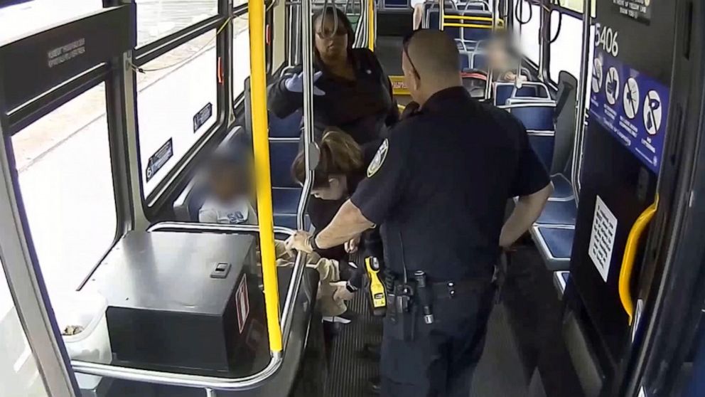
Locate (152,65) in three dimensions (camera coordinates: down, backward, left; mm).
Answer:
(-545, -2805, 823)

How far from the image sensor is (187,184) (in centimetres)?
316

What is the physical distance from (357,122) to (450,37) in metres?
1.19

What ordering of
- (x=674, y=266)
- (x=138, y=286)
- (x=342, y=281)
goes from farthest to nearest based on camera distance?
(x=342, y=281) > (x=138, y=286) > (x=674, y=266)

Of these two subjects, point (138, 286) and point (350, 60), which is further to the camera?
point (350, 60)

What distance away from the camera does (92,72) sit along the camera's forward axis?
7.30 ft

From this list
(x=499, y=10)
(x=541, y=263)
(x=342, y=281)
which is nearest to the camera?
(x=342, y=281)

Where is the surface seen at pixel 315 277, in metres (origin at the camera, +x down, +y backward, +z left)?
(0.26, -2.28, 0.12)

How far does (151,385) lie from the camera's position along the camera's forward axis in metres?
1.81

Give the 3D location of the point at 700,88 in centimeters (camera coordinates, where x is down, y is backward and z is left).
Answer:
(-19, -117, -60)

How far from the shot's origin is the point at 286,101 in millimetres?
3193

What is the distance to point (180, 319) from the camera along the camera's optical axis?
149 cm

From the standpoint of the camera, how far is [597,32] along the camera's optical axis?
1.76 meters

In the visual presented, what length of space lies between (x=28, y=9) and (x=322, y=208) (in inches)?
64.4

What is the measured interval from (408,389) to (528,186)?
0.81 metres

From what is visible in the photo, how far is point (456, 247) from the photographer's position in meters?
2.17

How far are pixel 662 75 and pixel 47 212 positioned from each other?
177cm

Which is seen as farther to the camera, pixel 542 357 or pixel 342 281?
pixel 342 281

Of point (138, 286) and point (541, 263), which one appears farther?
point (541, 263)

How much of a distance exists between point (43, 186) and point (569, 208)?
283 cm

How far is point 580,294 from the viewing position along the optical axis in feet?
6.31

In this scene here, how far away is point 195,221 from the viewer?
3033mm

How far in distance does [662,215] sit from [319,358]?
162 cm
